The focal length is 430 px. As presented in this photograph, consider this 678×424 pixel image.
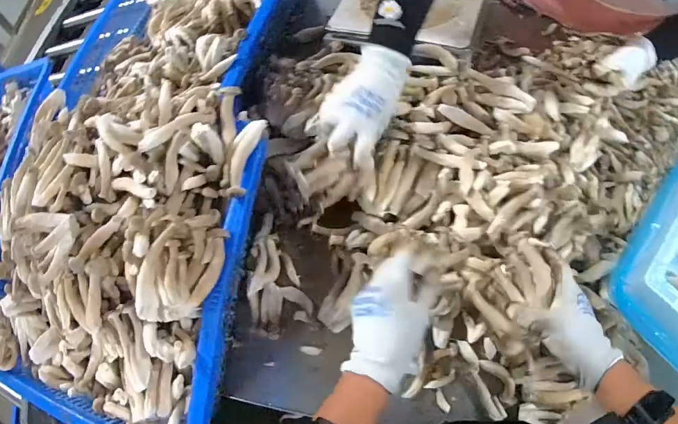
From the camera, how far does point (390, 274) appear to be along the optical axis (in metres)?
0.431

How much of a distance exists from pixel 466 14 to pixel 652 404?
659 mm

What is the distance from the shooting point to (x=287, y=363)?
0.638 metres

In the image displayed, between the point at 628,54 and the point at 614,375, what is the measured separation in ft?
1.601

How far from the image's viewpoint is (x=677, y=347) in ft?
1.455

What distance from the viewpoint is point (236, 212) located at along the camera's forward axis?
535 mm

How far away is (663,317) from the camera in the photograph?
44.1 centimetres

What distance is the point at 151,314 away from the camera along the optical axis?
483 mm

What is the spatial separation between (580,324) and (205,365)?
0.425m

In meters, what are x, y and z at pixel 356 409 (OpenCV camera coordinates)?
(0.011, 0.192, 0.386)

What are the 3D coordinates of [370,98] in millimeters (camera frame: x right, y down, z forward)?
(36, -146, 535)

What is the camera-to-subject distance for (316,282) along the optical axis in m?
0.694

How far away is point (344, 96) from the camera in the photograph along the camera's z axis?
54.4 cm

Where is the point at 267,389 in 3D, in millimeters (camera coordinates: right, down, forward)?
(-124, 275, 634)

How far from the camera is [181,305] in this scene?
1.601 feet
